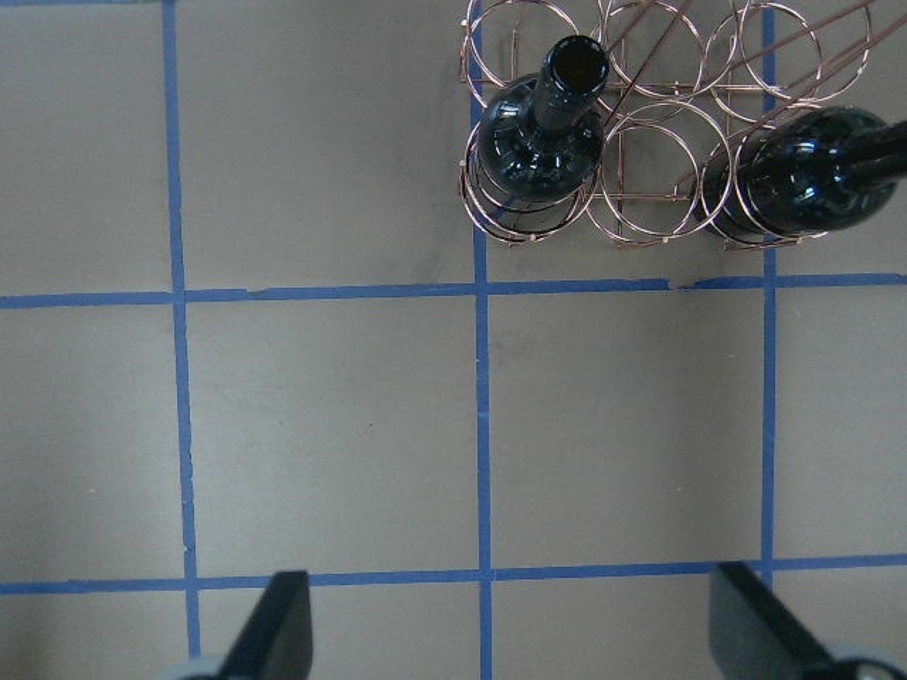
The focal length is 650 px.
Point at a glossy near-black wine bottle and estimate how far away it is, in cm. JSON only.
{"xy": [540, 128], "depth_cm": 33.6}
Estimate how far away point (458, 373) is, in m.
0.537
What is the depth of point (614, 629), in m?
0.552
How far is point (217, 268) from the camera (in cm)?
52.8
